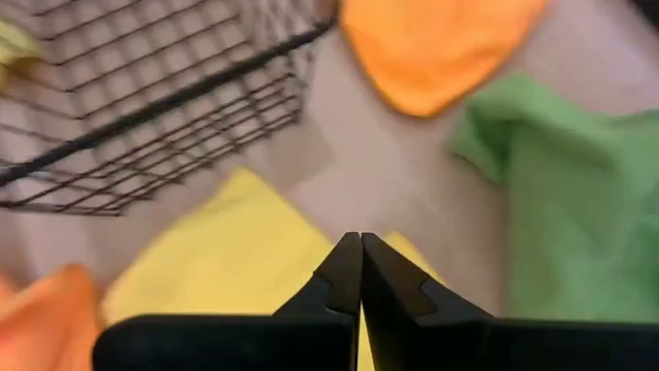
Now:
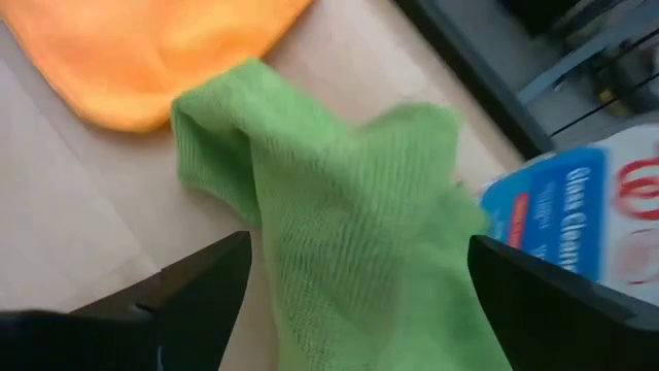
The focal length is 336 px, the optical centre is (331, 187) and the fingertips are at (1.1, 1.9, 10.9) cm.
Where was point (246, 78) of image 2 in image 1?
[523, 86]
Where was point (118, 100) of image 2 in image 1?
[411, 96]
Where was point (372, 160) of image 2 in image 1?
[629, 144]
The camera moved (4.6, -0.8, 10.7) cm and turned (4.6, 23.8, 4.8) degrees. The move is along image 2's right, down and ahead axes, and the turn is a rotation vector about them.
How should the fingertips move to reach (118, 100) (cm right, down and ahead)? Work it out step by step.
Match in image 1: (411, 96)
Lens distortion: small
With the camera's turn undone = (411, 96) rotated by (-4.6, -23.8, -4.8) degrees = (263, 125)
Disparity in x = 263 − 118 = 145 px
Pixels from centre = 263 − 331 = -68 px
Depth = (focal length × move right − pixels from centre × move ahead) ÷ disparity = (336 × 4.6 − (-68) × 10.7) ÷ 145 = (1545.6 − (-727.6)) ÷ 145 = 2273.2 ÷ 145 = 15.7 cm
Right of the camera = (x − centre x) × depth ÷ focal length = (118 − 331) × 15.7 ÷ 336 = -10.0 cm
Down from the camera = (y − centre y) × depth ÷ focal length = (100 − 187) × 15.7 ÷ 336 = -4.1 cm
Offset = (right, down, depth) − fingertips = (-10.0, -4.1, 15.7) − (1.1, 1.9, 10.9) = (-11.1, -6.0, 4.8) cm
Between the fingers? no
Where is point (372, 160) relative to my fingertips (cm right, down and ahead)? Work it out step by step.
Match in image 1: (629, 144)
Lens distortion: too large to triangulate
Estimated depth ≈ 11.1 cm
Right of the camera = (x − centre x) × depth ÷ focal length = (372 − 331) × 11.1 ÷ 336 = 1.4 cm
Down from the camera = (y − centre y) × depth ÷ focal length = (160 − 187) × 11.1 ÷ 336 = -0.9 cm
Offset = (right, down, depth) − fingertips = (1.4, -0.9, 11.1) − (1.1, 1.9, 10.9) = (0.3, -2.8, 0.2) cm
Between the fingers? no
